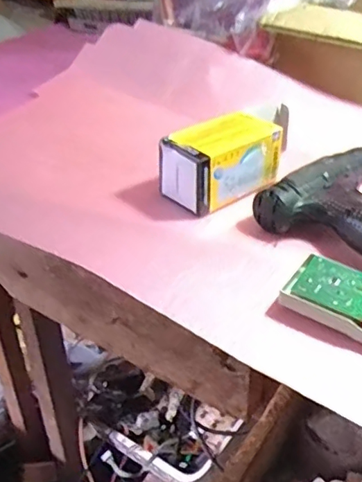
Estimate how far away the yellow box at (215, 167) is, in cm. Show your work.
Edge pixels: (159, 182), (287, 140)
Real span ≈ 14.5 cm
Span in pixels = √((287 - 159)² + (182 - 140)²) = 135 px
Focal length ≈ 530 px
Distance = focal length · real span / span in pixels = 530 · 14.5 / 135 = 56.9 cm
